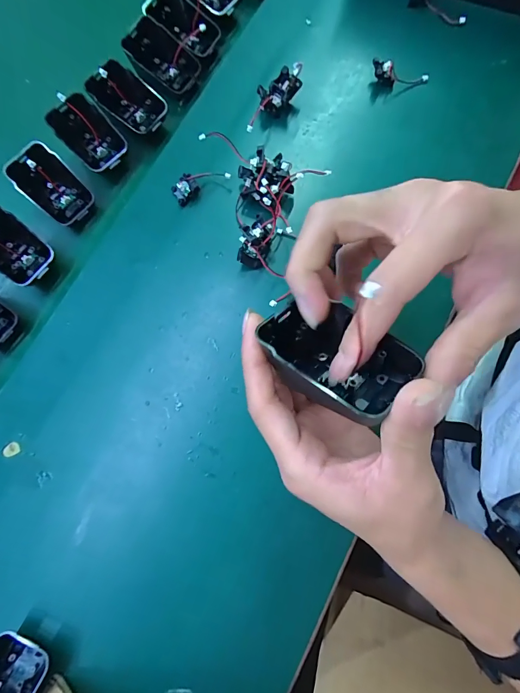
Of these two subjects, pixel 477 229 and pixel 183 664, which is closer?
pixel 477 229

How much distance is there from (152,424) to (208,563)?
10.9cm

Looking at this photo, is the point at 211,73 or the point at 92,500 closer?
the point at 92,500

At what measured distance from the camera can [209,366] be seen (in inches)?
11.23

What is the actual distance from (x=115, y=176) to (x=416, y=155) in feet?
0.96

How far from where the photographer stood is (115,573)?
0.26 meters

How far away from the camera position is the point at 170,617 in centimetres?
24.9

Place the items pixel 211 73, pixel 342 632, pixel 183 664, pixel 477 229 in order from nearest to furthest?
pixel 477 229
pixel 183 664
pixel 342 632
pixel 211 73

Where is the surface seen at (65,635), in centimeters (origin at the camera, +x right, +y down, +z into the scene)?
(-13.4, 19.9, 24.4)

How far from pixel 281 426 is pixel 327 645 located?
0.20 meters

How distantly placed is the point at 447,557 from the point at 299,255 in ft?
0.59

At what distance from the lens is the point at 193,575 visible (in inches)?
10.08

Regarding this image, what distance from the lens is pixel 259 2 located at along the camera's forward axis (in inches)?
15.65

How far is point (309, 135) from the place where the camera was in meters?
0.34

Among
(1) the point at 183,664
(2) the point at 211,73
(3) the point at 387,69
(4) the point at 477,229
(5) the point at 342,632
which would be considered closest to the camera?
(4) the point at 477,229

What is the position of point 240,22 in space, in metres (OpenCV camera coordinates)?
(-0.022, -0.364, 0.397)

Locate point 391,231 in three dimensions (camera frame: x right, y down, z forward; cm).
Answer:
(5.8, -5.1, 15.8)

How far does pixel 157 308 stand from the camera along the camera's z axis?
0.30 m

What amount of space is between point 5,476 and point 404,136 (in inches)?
17.95

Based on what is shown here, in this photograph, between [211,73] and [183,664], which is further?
[211,73]

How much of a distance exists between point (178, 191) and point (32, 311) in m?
0.17

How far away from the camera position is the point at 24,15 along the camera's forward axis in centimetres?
90.4

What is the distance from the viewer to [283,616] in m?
0.25
